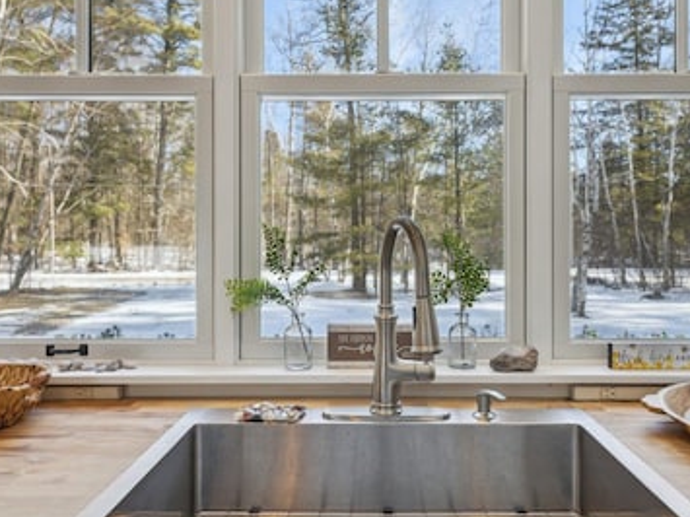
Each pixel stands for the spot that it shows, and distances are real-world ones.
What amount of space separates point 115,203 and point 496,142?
1.07 meters

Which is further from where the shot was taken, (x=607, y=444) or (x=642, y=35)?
(x=642, y=35)

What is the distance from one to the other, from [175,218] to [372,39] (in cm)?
74

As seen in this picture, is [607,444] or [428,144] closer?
[607,444]

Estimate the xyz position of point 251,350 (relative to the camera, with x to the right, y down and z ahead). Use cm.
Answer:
(-25, 25, 184)

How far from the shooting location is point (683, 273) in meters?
1.77

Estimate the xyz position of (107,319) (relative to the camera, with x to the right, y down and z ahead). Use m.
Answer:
(-0.66, 0.17, 1.90)

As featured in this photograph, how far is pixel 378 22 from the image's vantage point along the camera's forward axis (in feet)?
5.93

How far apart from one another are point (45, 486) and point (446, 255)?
1082mm

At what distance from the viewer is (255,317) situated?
1.84 m

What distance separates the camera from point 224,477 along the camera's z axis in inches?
56.7

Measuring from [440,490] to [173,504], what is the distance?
0.54 meters

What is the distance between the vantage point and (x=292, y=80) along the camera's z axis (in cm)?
178

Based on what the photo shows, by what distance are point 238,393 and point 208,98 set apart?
793mm

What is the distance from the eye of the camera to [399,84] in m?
1.76

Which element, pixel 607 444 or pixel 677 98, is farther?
pixel 677 98

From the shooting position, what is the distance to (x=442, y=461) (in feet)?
4.66

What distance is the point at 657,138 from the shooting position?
69.1 inches

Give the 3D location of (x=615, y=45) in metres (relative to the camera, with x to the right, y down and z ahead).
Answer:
(0.75, -0.59, 1.76)

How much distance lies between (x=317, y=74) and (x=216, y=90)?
28 centimetres

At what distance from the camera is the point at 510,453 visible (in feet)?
4.64
